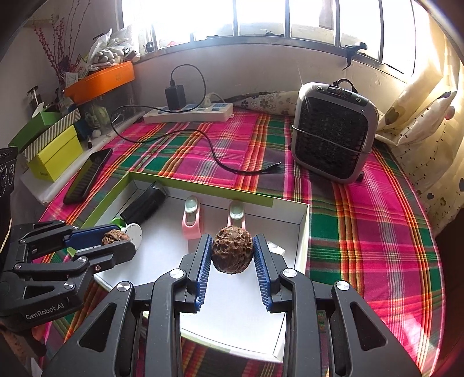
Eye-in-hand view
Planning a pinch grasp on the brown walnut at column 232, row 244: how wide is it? 2.5 cm
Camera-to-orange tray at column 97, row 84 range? 33.2 cm
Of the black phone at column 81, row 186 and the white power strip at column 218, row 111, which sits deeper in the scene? The white power strip
